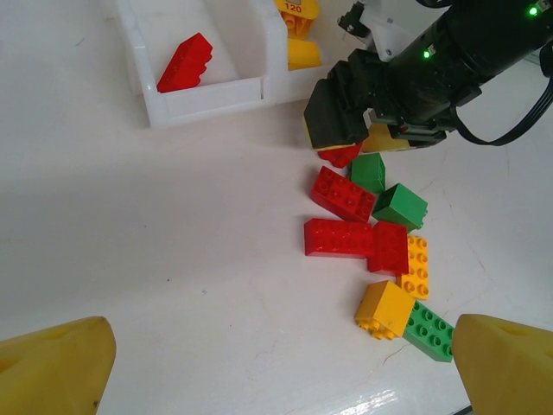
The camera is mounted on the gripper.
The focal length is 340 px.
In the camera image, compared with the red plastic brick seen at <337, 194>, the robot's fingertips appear lower.
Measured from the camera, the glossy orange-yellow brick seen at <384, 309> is 0.290 meters away.
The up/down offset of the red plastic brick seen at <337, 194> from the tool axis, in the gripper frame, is 0.057 meters down.
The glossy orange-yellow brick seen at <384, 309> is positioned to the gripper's right.
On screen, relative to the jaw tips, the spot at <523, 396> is lower.
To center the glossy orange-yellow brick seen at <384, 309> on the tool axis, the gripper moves 0.090 meters to the right and 0.132 meters down.
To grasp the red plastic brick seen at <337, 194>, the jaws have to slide right.
